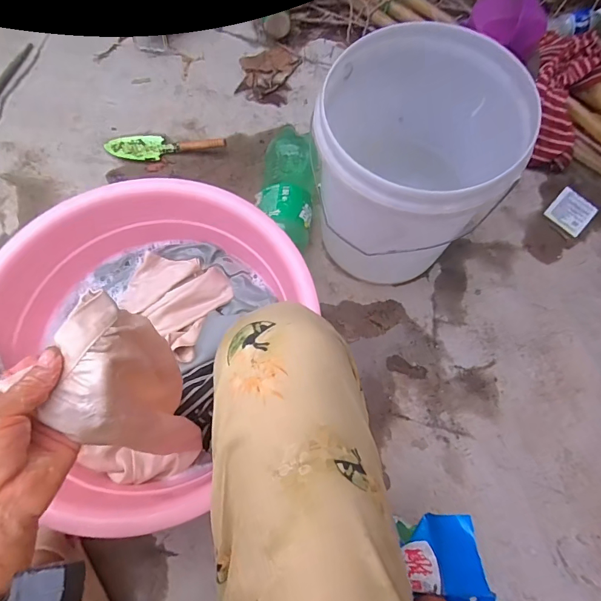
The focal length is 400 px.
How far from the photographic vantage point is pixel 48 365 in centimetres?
30.5

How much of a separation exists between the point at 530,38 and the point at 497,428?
62.3 centimetres

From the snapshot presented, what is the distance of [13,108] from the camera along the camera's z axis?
0.885 m

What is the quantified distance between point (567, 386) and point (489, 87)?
20.43 inches

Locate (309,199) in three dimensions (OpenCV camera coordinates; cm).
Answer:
(1.8, -18.9, 74.8)

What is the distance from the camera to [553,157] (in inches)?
32.27

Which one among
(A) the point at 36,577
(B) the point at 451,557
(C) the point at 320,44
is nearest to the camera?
(A) the point at 36,577

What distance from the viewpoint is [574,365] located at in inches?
28.29

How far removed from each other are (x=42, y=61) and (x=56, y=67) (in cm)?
3.7

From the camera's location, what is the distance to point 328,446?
268mm

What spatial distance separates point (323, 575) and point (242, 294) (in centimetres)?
47.1

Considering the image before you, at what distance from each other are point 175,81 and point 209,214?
517 millimetres

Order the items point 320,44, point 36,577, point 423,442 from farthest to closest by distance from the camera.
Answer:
1. point 320,44
2. point 423,442
3. point 36,577

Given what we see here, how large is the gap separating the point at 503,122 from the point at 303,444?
54.7 cm

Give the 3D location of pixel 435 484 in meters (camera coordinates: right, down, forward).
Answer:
(0.221, 0.301, 0.653)

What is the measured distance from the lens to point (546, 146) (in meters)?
0.813

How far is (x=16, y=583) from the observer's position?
0.226 m

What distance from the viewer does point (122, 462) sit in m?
0.555

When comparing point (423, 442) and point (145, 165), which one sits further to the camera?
point (145, 165)

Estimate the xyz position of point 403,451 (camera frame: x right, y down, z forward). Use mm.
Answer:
(174, 255, 671)

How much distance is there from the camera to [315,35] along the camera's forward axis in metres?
0.964

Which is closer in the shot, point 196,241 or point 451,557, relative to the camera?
point 451,557

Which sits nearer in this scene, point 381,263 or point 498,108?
point 498,108
